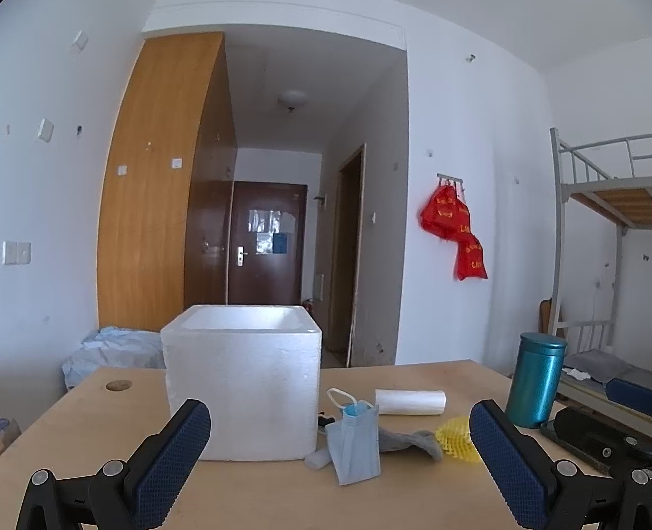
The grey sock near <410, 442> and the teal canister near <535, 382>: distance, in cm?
23.5 centimeters.

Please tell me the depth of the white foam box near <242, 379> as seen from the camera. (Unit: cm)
29.4 centimeters.

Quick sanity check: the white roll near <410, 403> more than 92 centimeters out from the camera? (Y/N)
N.

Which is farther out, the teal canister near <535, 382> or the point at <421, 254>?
The point at <421, 254>.

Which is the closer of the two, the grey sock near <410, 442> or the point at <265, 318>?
The grey sock near <410, 442>.

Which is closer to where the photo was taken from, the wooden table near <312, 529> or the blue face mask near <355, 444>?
The wooden table.

